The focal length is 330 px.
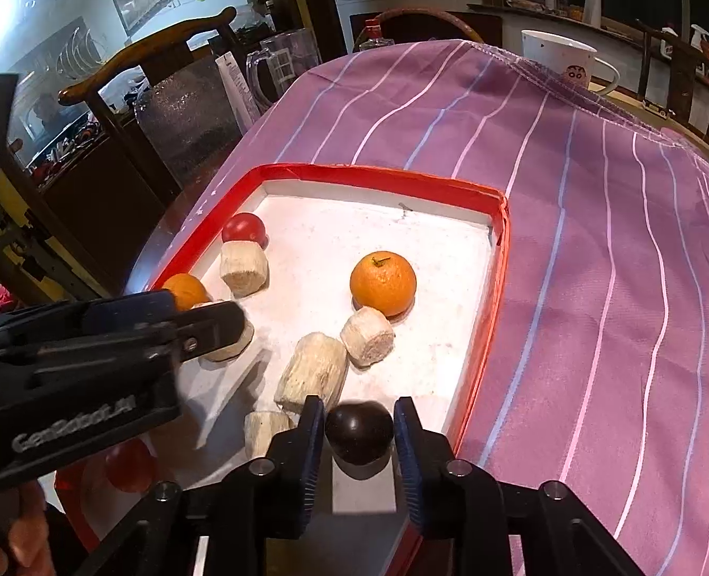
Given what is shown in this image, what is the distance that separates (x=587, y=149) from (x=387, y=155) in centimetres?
21.9

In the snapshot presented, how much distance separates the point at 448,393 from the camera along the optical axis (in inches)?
5.64

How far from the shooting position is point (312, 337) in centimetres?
14.9

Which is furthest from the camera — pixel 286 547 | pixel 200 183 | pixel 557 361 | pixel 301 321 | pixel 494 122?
pixel 200 183

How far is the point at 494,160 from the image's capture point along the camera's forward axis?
0.756 feet

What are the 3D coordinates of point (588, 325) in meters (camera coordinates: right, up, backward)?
(0.129, -0.017, -0.144)

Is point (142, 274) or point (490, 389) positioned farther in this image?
point (142, 274)

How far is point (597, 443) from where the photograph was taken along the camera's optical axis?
4.31 inches

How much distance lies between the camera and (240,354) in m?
0.179

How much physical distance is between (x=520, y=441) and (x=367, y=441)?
0.075 metres

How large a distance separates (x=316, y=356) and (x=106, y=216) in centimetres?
108.4

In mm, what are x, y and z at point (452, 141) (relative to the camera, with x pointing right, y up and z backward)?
(82, 126, -246)

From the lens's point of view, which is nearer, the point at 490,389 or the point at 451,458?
the point at 451,458

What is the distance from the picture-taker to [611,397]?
12.0cm

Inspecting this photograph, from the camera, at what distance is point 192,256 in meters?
0.219

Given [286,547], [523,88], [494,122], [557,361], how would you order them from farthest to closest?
[523,88] → [494,122] → [557,361] → [286,547]

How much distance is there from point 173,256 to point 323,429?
0.568 ft

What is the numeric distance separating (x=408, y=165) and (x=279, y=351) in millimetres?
173

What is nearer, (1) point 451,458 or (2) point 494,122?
(1) point 451,458

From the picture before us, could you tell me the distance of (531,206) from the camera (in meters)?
0.201

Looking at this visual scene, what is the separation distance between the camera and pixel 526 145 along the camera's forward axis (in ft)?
0.810

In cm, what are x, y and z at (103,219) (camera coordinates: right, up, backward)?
(-82.2, 25.2, -81.8)

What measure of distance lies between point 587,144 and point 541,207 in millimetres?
165
